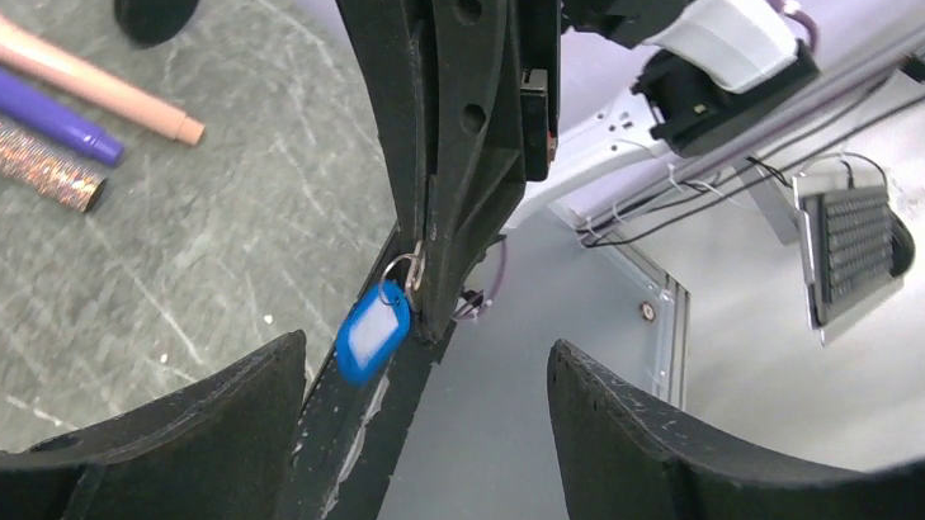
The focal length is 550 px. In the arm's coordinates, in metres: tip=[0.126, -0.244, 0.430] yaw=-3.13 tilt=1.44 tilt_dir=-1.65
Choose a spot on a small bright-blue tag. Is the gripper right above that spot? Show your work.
Small bright-blue tag: pixel (376, 326)
Going straight down, the gripper lands at: (162, 511)
Gap right in the picture ≈ 0.004 m
Gap up in the picture ≈ 0.023 m
Picture right, in the arm's axes = (cos(yaw), sin(yaw)) = (cos(-3.13), sin(-3.13)) = (-1.000, -0.012)
Picture up, in the arm's axes = (-sin(yaw), cos(yaw)) = (0.012, -1.000)
Move = gap right × picture right + gap up × picture up = 0.004 × (-1.000, -0.012) + 0.023 × (0.012, -1.000) = (-0.004, -0.023) m
New position = tip + move = (0.126, -0.244) + (-0.004, -0.023) = (0.122, -0.267) m
Length of the move = √((-0.004)² + (-0.023)²) = 0.023 m
Lined up (within 0.02 m)? 0.023 ≥ 0.02, so no
